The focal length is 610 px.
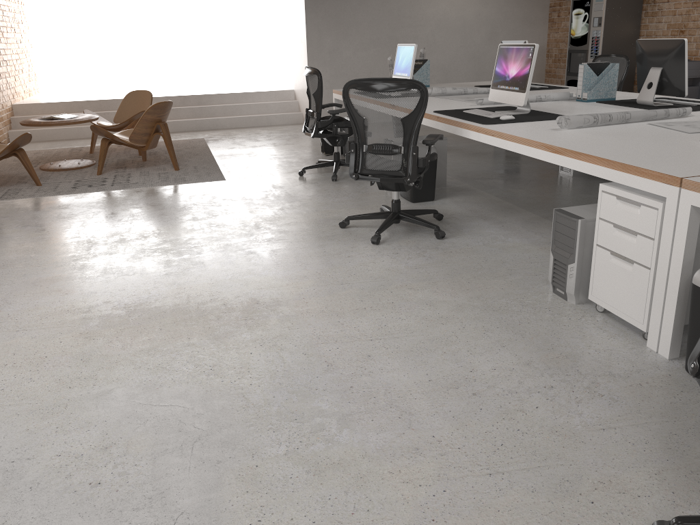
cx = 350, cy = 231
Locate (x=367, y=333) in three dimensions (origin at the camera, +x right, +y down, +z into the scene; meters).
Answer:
(0.08, 0.48, 2.85)

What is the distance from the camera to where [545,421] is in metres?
2.17

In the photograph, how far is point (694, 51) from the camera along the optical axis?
7.61 meters

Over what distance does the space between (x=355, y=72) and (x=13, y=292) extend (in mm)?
7112

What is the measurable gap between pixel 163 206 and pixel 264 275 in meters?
1.98

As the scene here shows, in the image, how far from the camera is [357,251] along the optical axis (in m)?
3.96

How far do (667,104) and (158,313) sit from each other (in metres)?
3.94

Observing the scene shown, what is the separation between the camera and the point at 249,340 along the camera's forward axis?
2819mm

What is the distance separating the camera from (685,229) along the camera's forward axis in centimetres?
238

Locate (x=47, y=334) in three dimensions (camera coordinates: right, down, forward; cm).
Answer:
(-147, 50, 294)

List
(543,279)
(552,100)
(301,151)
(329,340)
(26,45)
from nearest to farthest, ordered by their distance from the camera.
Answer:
1. (329,340)
2. (543,279)
3. (552,100)
4. (301,151)
5. (26,45)

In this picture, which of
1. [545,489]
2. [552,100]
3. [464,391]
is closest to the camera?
[545,489]

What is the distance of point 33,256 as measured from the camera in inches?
160

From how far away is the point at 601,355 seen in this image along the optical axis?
8.54 ft

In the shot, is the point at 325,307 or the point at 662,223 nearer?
the point at 662,223

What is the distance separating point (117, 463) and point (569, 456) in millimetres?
1492

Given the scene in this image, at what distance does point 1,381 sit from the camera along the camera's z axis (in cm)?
253

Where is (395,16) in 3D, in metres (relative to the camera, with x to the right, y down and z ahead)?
(0.72, -3.40, 9.56)

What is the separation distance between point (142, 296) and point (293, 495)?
184 centimetres

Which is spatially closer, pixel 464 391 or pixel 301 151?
pixel 464 391

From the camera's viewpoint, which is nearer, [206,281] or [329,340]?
[329,340]

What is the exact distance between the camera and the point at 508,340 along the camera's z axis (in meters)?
2.76

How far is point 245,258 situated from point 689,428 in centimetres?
262
